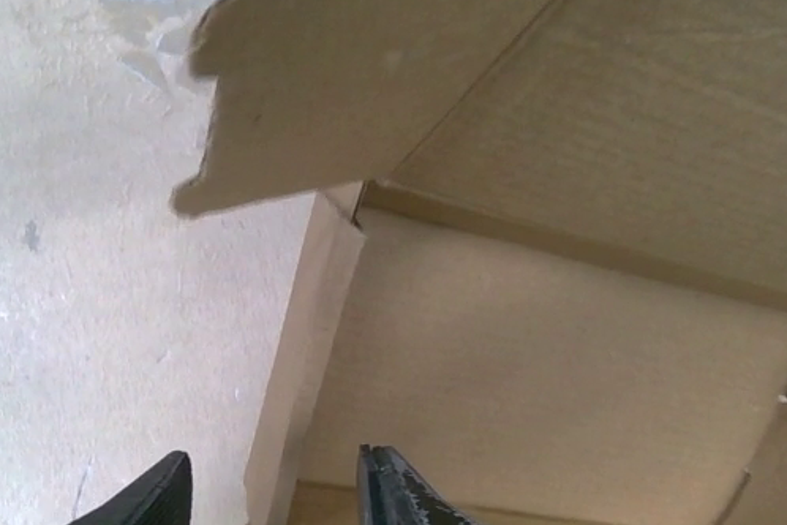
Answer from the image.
If the two vertical halves of the frame changed places, would the part of the box at pixel (632, 309) be found to the right of the centre line?
No
For the slowest grab of the box at pixel (632, 309), should the gripper parked at the right or left edge of the picture be used?
Left
